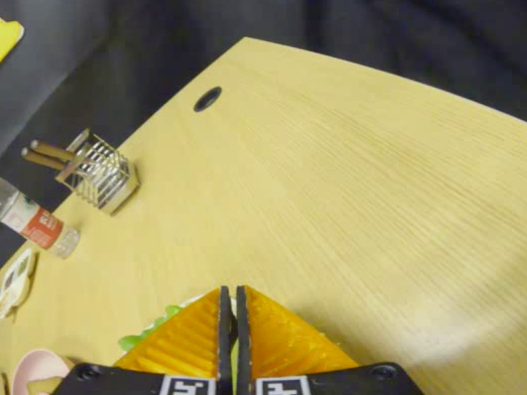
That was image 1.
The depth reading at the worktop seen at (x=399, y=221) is 190 millimetres.
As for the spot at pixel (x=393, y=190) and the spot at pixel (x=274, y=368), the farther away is the spot at pixel (x=393, y=190).
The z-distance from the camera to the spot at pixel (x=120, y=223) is 407 millimetres.
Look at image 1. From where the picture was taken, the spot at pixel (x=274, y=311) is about 128 millimetres away.
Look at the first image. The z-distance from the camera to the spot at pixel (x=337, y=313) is 181 millimetres.
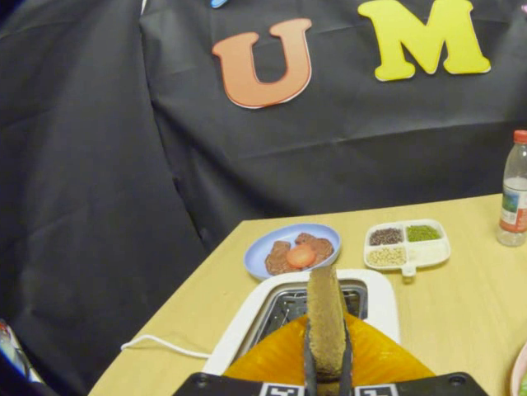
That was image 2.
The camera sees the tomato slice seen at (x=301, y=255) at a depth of 510 millimetres.
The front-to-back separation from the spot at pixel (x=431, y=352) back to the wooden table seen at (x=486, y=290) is 46 millimetres.
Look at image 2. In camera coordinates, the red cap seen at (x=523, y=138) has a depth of 253 millimetres.
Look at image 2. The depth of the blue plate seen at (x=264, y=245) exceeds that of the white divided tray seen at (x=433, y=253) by 225 millimetres.
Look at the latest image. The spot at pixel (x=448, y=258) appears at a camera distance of 375 millimetres.
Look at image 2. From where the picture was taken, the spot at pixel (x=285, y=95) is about 728 millimetres away.
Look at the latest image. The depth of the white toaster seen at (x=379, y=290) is 171 millimetres.
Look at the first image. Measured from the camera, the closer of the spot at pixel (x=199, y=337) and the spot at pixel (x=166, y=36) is the spot at pixel (x=199, y=337).
